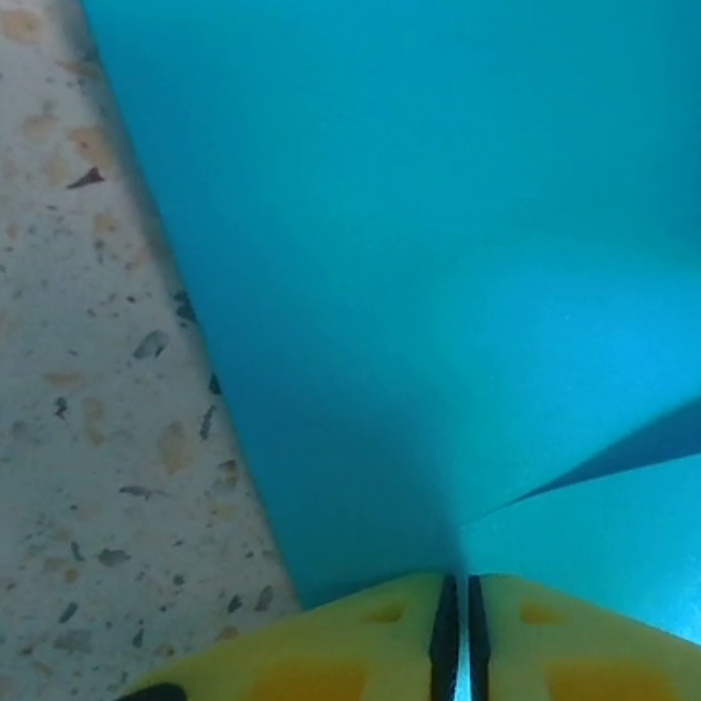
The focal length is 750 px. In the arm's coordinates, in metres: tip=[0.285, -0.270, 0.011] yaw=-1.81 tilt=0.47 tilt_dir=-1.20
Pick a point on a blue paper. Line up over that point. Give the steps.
Blue paper: pixel (554, 182)
Spot straight below the gripper: (458, 605)
Gap right in the picture: about 0.012 m
Gap up in the picture: about 0.052 m
Picture right, in the arm's axes = (cos(yaw), sin(yaw)) = (cos(-1.81), sin(-1.81)) = (-0.237, -0.972)
Picture up, in the arm's axes = (-sin(yaw), cos(yaw)) = (0.972, -0.237)
Move = gap right * picture right + gap up * picture up = 0.012 * (-0.237, -0.972) + 0.052 * (0.972, -0.237) = (0.048, -0.024) m
New position = tip + move = (0.285, -0.270) + (0.048, -0.024) = (0.333, -0.294) m
Distance to move = sqrt(0.048^2 + (-0.024)^2) = 0.054 m
Lined up before the move (within 0.02 m)? 0.054 >= 0.02, so no
